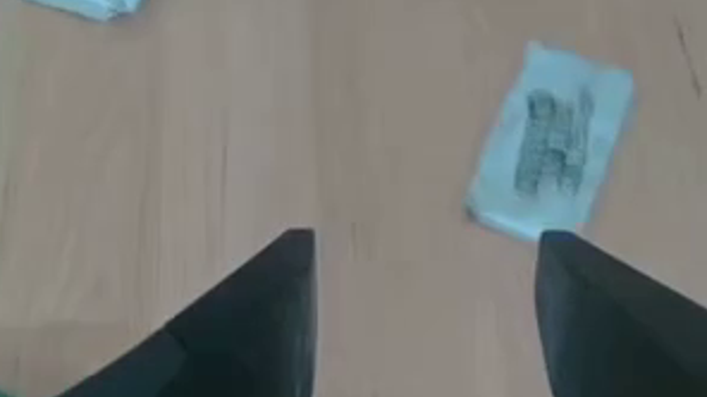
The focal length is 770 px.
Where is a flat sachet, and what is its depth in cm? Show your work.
Pixel: (552, 137)
Opposite edges: (494, 126), (607, 166)
Apparent size = √((607 - 494)² + (166 - 126)²) = 120 px
Real size ≈ 3.4 cm
Distance from the camera = focal length · real size / apparent size = 770 · 3.4 / 120 = 21.8 cm
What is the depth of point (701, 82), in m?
0.23
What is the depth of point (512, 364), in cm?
20.1
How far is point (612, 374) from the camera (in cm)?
8.2
